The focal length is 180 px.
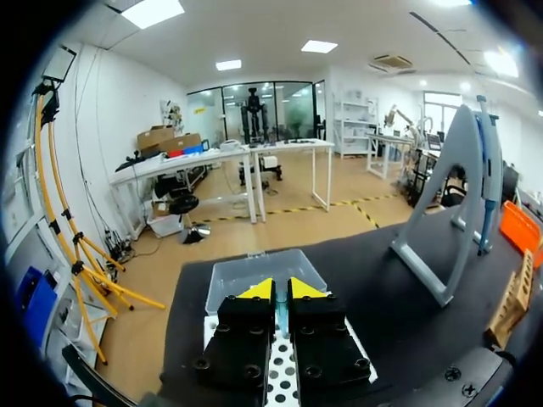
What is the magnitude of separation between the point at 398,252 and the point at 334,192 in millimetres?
2225

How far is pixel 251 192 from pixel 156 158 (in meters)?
1.003

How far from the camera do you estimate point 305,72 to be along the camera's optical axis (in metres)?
4.326

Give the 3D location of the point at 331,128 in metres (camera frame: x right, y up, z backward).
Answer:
(1.376, 2.279, -4.386)

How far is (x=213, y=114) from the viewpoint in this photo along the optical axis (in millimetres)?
4710

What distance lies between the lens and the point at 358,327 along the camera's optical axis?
0.582ft

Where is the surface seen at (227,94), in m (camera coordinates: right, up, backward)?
(-1.617, 3.617, -4.499)

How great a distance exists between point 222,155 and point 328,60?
414.2 cm

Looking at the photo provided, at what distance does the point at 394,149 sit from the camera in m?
3.986

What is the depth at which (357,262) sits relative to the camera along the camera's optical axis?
280 mm

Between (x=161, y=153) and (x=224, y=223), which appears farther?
(x=224, y=223)

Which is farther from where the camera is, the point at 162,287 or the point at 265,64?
the point at 265,64

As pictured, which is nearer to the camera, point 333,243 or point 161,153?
point 333,243

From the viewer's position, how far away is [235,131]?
16.700ft

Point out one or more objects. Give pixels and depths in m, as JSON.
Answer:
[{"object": "tip box", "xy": [246, 275], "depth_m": 0.241}]

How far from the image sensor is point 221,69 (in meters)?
3.466

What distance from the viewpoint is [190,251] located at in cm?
149.6

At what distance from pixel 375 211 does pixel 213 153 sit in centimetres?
183.7
